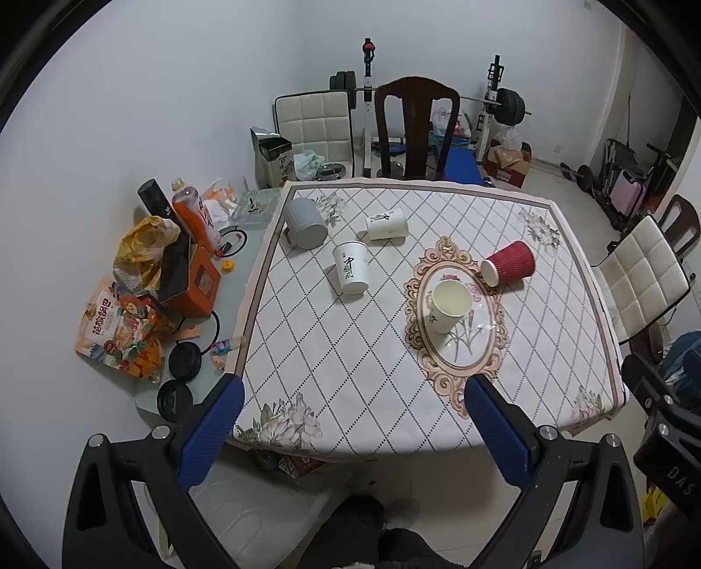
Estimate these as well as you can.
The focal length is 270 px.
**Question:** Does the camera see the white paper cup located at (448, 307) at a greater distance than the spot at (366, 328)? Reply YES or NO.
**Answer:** NO

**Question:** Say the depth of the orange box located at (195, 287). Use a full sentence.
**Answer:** The z-distance from the camera to the orange box located at (195, 287) is 49.8cm.

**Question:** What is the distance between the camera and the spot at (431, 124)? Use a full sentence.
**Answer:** From where the picture was taken, the spot at (431, 124) is about 188.9cm away.

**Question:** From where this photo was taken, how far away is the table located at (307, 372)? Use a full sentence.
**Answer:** Measured from the camera, the table located at (307, 372) is 48.2cm away.

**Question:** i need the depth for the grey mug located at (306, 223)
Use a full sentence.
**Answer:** Relative to the camera, the grey mug located at (306, 223) sits at a depth of 58.5cm.

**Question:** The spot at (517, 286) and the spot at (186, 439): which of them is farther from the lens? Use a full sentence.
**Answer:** Of the two, the spot at (517, 286) and the spot at (186, 439), the farther is the spot at (517, 286).

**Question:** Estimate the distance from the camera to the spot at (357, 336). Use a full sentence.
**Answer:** The spot at (357, 336) has a depth from the camera of 51.6cm.

